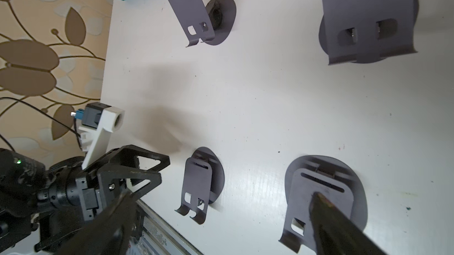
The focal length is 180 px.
> Determine the left-right offset of the grey round-based metal phone stand @ x=203, y=178 from the fingertips. Tell me briefly.
Roughly 2.7 cm left for the grey round-based metal phone stand @ x=203, y=178.
> How far must the end effector move forward until its tips are level with the grey round-based metal phone stand @ x=203, y=178? Tell me briefly.
That'd be 15.0 cm.
